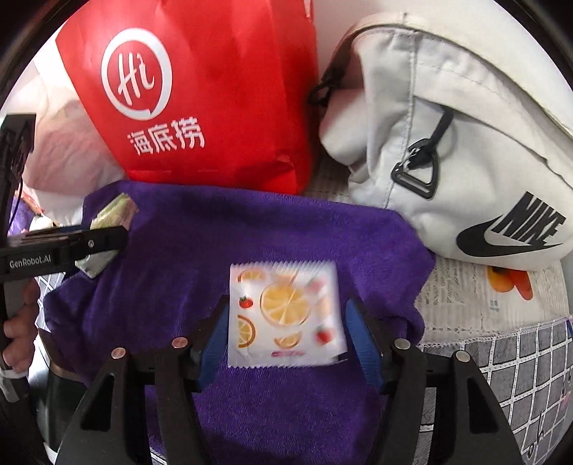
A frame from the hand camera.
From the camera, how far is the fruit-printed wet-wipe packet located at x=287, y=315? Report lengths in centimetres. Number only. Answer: 14.6
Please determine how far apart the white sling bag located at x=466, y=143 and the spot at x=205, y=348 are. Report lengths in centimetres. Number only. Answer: 17.2
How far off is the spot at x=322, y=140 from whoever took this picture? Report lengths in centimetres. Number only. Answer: 15.6
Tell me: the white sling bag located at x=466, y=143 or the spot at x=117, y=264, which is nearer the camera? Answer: white sling bag located at x=466, y=143
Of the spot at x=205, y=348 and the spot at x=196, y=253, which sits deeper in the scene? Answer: spot at x=196, y=253
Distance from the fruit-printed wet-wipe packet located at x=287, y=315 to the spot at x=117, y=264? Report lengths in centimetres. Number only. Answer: 19.4
